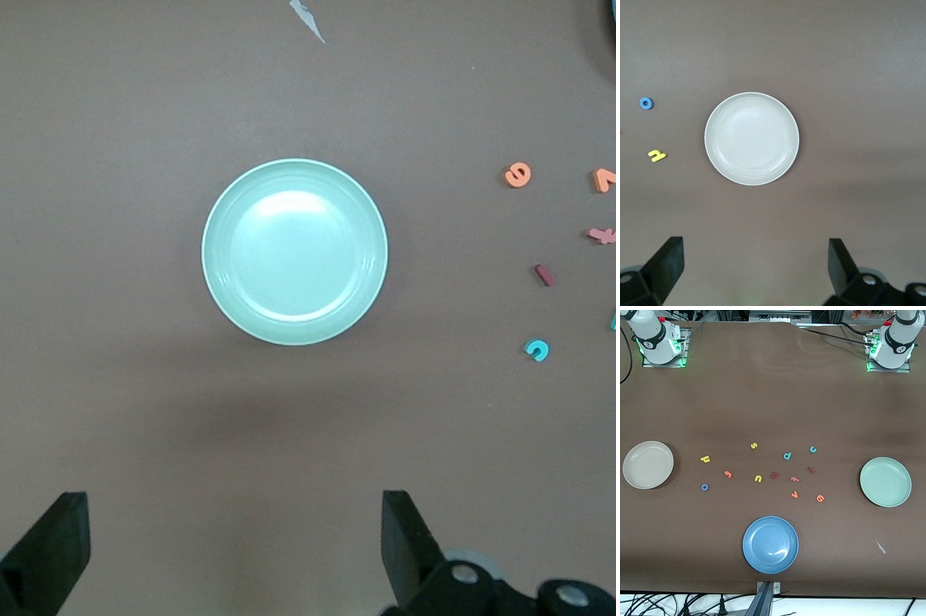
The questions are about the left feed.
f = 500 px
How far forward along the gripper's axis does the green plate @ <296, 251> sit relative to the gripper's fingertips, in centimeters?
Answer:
39.1cm
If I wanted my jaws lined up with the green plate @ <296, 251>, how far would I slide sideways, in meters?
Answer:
0.041m to the right
